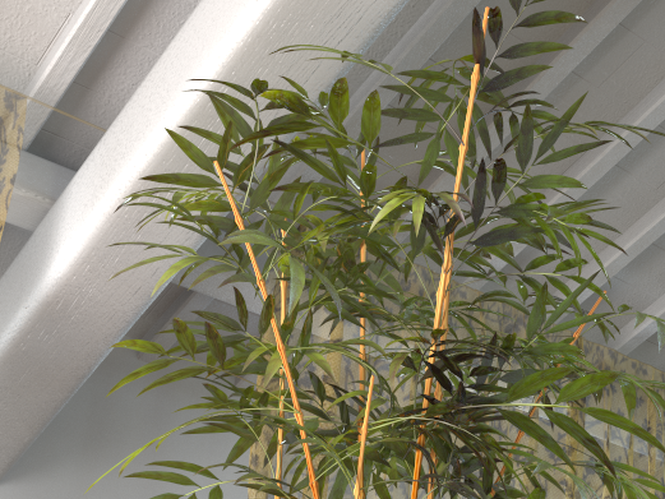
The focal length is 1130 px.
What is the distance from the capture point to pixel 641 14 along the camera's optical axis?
3.49 metres

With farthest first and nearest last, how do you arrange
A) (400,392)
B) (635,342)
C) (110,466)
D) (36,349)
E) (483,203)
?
(400,392), (635,342), (110,466), (36,349), (483,203)

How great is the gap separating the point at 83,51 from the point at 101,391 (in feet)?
4.50

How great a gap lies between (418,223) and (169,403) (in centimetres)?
240

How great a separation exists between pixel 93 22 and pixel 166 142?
54 cm

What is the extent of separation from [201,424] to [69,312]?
1.21 metres

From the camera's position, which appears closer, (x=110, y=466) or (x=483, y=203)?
(x=483, y=203)

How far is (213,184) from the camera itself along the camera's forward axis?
2.42 meters

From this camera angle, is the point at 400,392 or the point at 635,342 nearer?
the point at 635,342

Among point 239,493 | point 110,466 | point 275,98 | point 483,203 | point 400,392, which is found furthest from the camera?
point 400,392

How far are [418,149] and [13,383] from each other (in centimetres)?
148

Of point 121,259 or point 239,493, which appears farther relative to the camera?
point 239,493

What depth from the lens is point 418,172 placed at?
3824mm

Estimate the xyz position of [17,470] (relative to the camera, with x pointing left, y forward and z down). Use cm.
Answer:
(106, 381, 74)

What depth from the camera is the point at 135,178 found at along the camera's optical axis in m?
2.90

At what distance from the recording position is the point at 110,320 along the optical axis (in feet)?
10.7

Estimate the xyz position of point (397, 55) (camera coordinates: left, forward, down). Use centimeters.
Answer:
(-20, 341, -58)

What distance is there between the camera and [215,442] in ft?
14.1

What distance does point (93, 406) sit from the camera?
13.2 feet

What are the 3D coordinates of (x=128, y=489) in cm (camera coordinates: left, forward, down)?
(73, 404, 86)

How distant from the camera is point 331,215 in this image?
390 cm

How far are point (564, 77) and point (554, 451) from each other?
73.5 inches

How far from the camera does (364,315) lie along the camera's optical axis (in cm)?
222
